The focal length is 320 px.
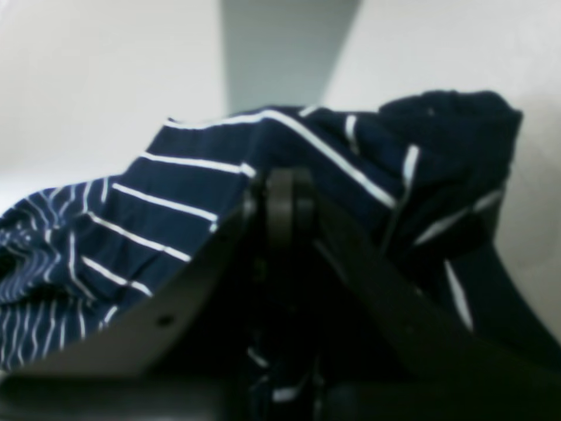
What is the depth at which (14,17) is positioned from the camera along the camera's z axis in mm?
511

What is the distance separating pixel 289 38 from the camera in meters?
0.205

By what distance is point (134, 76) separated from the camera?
29.2 centimetres

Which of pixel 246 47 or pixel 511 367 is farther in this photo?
pixel 246 47

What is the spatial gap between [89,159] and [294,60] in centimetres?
22.4

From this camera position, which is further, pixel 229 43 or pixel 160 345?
pixel 229 43

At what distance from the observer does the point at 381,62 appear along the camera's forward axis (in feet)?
0.558

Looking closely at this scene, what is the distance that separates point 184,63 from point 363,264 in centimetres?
24.4

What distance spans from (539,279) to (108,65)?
1.234 feet

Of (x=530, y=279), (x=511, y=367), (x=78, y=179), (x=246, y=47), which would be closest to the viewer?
(x=511, y=367)

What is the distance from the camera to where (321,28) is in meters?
0.194

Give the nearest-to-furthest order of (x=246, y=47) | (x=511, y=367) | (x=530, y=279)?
(x=511, y=367), (x=530, y=279), (x=246, y=47)

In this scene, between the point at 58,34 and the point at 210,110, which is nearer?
the point at 210,110

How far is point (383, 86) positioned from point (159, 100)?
0.185 meters

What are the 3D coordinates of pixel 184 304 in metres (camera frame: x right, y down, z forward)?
(-0.019, 0.019, 0.064)

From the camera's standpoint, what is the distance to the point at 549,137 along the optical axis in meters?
0.126

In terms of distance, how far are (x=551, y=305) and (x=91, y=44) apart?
438 mm

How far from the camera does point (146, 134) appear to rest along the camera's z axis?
0.879ft

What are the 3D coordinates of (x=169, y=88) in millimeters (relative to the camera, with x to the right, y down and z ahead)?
(-91, -100, 263)

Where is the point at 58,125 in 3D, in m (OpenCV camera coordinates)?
(-0.246, -0.094, 0.358)

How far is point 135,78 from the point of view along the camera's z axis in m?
0.291

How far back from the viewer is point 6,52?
0.506 meters

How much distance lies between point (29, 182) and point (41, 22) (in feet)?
0.797
